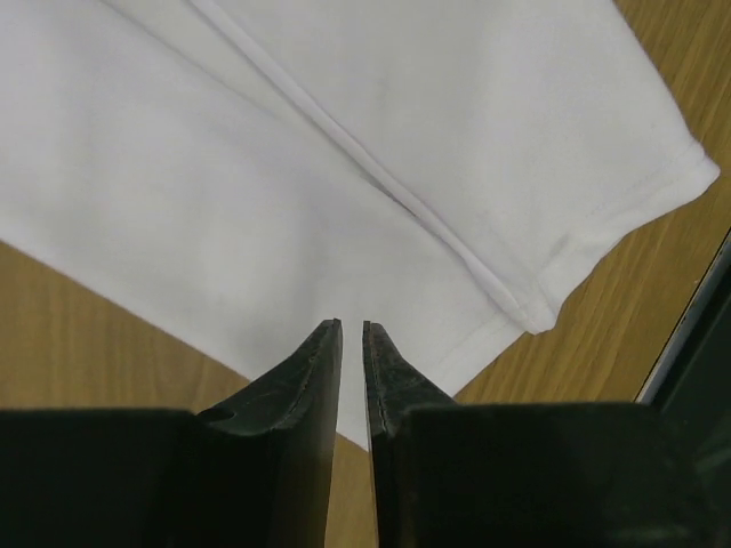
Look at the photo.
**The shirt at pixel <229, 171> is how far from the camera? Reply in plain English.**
From where the picture was taken, the shirt at pixel <229, 171> is about 179 millimeters away.

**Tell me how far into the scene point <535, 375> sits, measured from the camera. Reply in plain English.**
The camera is separated from point <535, 375> by 235 millimeters.

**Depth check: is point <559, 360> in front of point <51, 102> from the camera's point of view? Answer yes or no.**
No

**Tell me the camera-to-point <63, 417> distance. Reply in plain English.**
The camera is separated from point <63, 417> by 34 millimeters.

